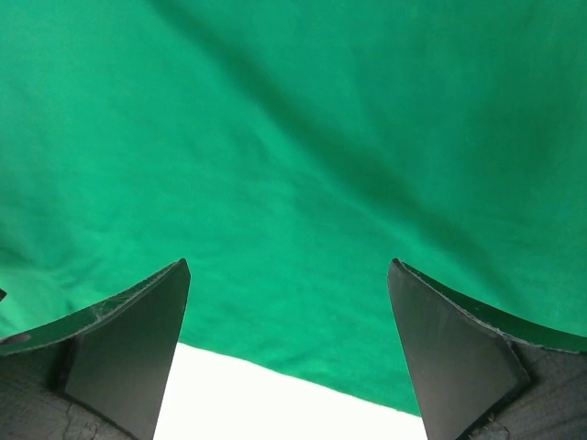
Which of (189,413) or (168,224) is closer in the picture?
(168,224)

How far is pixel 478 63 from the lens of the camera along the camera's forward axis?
13.6 cm

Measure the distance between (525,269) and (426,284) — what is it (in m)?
0.07

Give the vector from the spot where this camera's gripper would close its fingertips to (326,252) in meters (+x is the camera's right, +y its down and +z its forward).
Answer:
(0.020, -0.004, 0.044)

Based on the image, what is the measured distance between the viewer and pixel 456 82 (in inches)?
5.55

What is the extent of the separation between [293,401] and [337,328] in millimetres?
73

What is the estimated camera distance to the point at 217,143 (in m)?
0.20

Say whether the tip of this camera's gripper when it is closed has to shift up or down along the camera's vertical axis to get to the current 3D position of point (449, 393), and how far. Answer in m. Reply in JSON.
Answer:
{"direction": "down", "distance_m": 0.025}

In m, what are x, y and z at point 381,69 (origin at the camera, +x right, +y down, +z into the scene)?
(0.038, -0.064, 0.151)

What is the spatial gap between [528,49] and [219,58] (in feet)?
0.44

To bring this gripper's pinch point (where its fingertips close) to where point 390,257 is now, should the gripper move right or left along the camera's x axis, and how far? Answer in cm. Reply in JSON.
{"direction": "right", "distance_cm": 5.1}

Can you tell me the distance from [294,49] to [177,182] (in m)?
0.11

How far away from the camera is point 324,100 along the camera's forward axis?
0.17 metres

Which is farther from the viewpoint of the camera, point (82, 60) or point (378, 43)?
point (82, 60)

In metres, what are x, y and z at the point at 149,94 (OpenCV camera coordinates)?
(-0.082, -0.073, 0.207)

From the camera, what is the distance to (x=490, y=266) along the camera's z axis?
0.522 feet

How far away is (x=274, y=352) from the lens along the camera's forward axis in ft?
0.76

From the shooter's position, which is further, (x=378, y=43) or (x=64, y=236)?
(x=64, y=236)

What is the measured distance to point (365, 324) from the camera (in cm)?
19.7

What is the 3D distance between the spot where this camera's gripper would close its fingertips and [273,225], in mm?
56

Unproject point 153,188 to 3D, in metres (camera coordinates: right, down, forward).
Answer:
(-0.089, -0.021, 0.231)

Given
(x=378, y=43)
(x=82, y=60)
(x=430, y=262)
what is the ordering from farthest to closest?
(x=82, y=60)
(x=430, y=262)
(x=378, y=43)

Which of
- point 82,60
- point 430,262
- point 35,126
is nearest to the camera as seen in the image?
point 430,262

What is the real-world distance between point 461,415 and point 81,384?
0.09m

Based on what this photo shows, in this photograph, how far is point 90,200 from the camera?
0.26m

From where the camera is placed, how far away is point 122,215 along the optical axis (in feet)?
0.83
